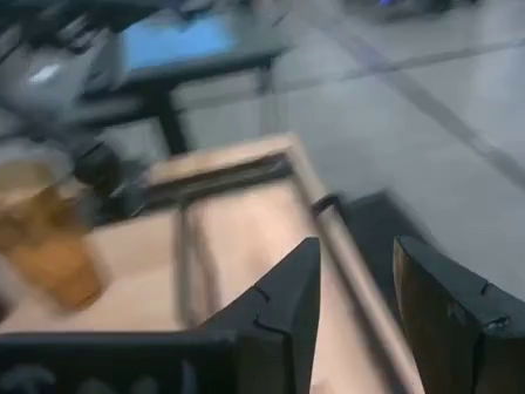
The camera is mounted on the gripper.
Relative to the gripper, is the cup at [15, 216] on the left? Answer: Yes.
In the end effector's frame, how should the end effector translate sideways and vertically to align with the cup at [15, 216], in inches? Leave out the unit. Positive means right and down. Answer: [-11.5, 3.7]
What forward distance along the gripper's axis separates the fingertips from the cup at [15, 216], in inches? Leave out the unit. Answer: 8.6
